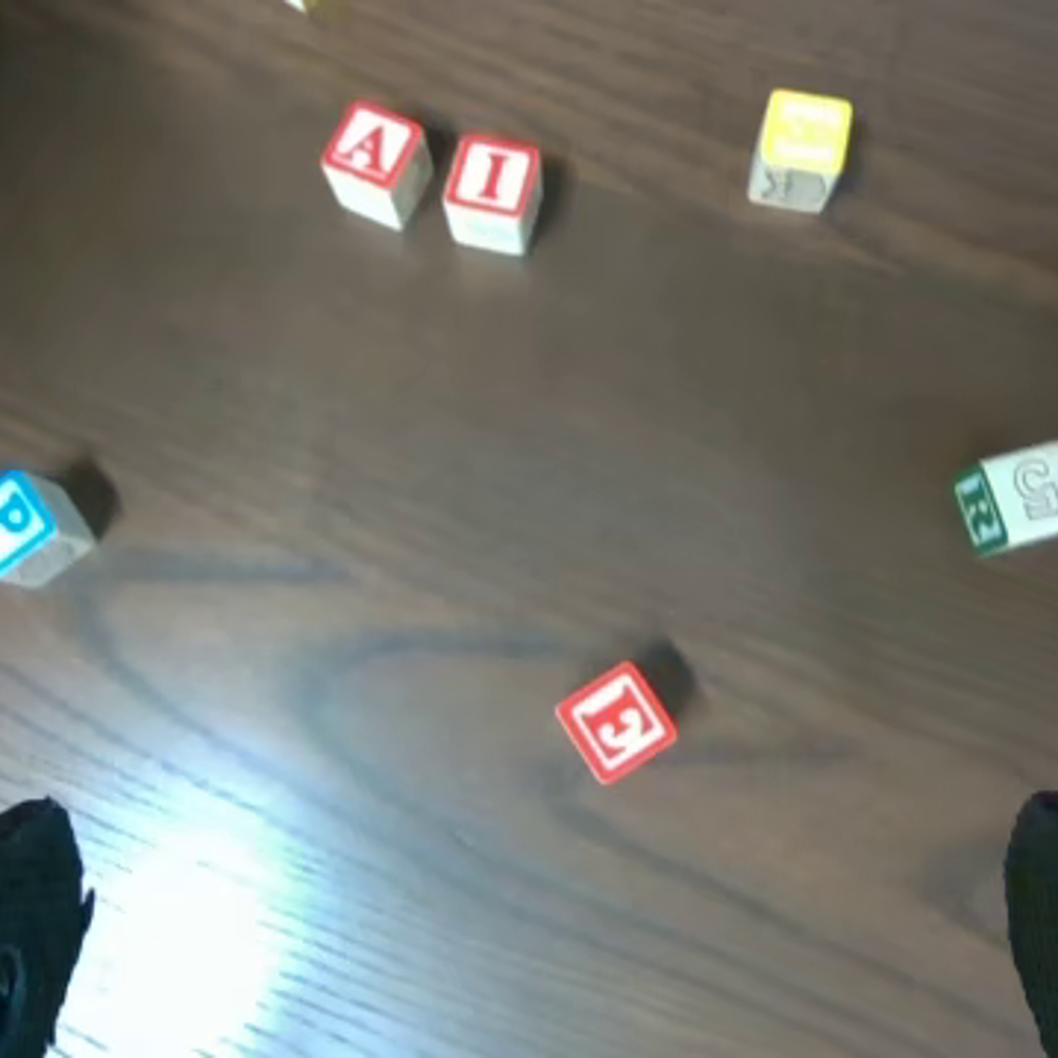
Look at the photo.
**Please work out how wide the white cube at (495, 180) is.
a. 1.0 centimetres b. 1.8 centimetres c. 6.2 centimetres d. 3.4 centimetres**
d. 3.4 centimetres

